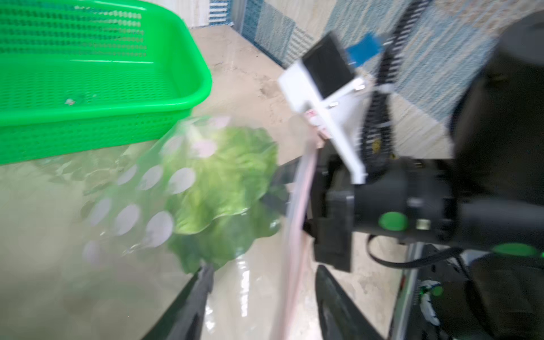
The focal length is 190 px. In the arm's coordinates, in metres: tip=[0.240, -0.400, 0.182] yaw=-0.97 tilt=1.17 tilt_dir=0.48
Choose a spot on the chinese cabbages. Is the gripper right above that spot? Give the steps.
Chinese cabbages: at (224, 176)
Where the gripper would land: (224, 305)
Error right in the image ≈ -0.025 m
Error up in the image ≈ 0.089 m
Image right, in the arm's axes = (cos(yaw), sin(yaw)) = (cos(-0.97), sin(-0.97)) = (0.565, -0.825)
Image up, in the arm's axes = (-sin(yaw), cos(yaw)) = (0.825, 0.565)
Move = error right · image right + error up · image up = -0.025 · (0.565, -0.825) + 0.089 · (0.825, 0.565) = (0.059, 0.071) m
Goal = tip + move = (0.240, -0.400) + (0.059, 0.071) = (0.299, -0.329) m
Length of the move = √(0.059² + 0.071²) = 0.092 m
Lined up (within 0.02 m)? 0.092 ≥ 0.02, so no
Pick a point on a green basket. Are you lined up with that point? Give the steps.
Green basket: at (188, 100)
Where the gripper would land: (224, 305)
Error right in the image ≈ -0.085 m
Error up in the image ≈ 0.204 m
Image right, in the arm's axes = (cos(yaw), sin(yaw)) = (cos(-0.97), sin(-0.97)) = (0.565, -0.825)
Image up, in the arm's axes = (-sin(yaw), cos(yaw)) = (0.825, 0.565)
Move = error right · image right + error up · image up = -0.085 · (0.565, -0.825) + 0.204 · (0.825, 0.565) = (0.120, 0.185) m
Goal = tip + move = (0.240, -0.400) + (0.120, 0.185) = (0.360, -0.215) m
Length of the move = √(0.120² + 0.185²) = 0.221 m
Lined up (within 0.02 m)? 0.221 ≥ 0.02, so no
